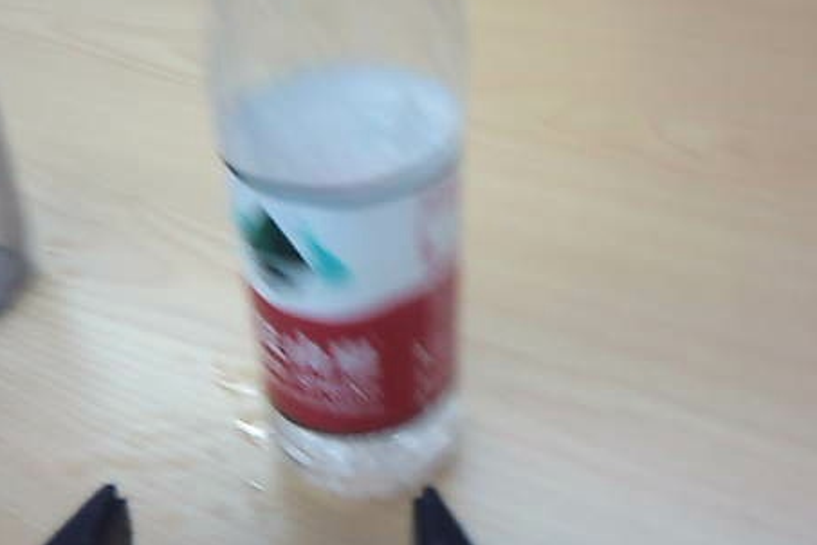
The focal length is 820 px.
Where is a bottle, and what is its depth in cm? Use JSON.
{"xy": [338, 26], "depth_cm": 17.6}
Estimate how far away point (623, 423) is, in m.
0.286
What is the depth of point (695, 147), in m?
0.420
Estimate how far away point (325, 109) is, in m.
0.182
